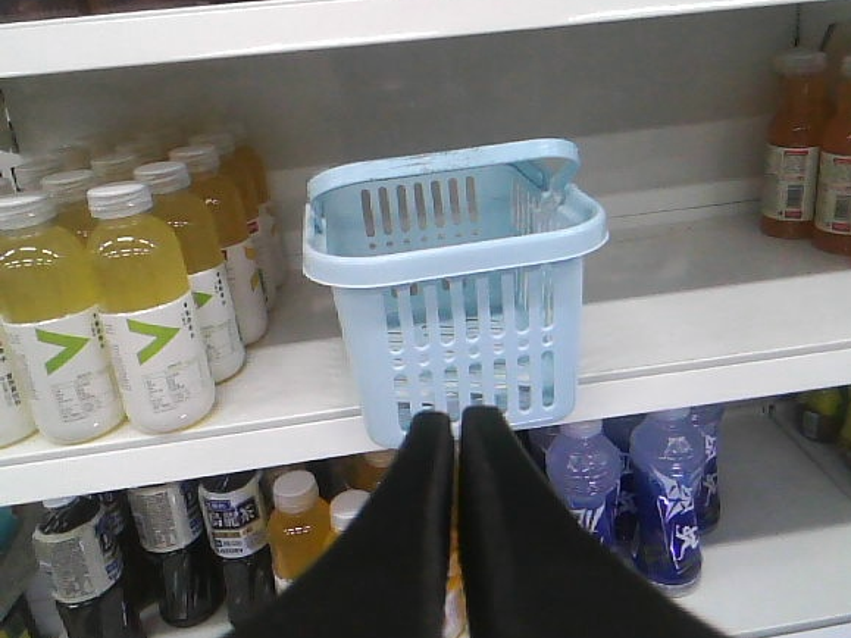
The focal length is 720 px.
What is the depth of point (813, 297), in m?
0.672
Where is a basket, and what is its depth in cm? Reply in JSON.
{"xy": [456, 309], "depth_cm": 45.7}
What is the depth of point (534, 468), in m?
0.094
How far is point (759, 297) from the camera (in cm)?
68.3
